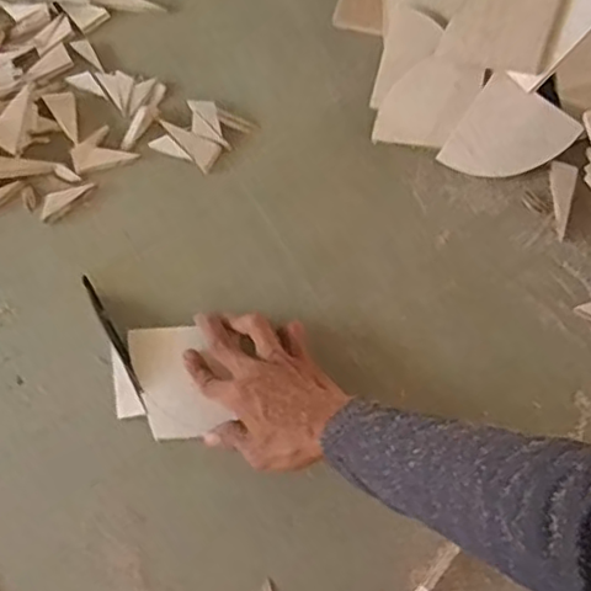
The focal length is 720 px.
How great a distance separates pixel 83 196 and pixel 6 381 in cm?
18.9

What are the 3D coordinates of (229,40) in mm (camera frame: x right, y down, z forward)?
(-65, -260, 767)

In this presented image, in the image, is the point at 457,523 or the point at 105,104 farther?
the point at 105,104

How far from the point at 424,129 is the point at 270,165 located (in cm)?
15.1

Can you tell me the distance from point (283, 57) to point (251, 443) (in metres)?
0.403

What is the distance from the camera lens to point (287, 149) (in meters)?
0.713

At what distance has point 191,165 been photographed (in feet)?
2.352

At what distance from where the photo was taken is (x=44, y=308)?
68.9 centimetres

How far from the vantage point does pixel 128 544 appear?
0.597 meters

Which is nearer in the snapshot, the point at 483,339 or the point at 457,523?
the point at 457,523

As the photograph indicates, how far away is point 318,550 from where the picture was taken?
1.892ft

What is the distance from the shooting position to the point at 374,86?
714 mm

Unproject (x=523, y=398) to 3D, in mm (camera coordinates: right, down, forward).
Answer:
(195, 88, 596)

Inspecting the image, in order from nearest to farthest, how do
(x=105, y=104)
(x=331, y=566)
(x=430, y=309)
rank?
(x=331, y=566) < (x=430, y=309) < (x=105, y=104)

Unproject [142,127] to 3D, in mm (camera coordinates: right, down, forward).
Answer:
(-148, -163, 736)

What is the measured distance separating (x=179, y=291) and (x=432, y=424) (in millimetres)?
299

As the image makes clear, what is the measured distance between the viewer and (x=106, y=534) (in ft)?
1.973

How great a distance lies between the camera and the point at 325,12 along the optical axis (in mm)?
757

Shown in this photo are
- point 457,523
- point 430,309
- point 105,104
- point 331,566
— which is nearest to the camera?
point 457,523

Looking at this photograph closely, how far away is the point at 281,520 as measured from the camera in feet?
1.921

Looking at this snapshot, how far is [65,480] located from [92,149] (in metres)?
0.320

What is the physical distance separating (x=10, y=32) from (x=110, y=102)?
142 millimetres
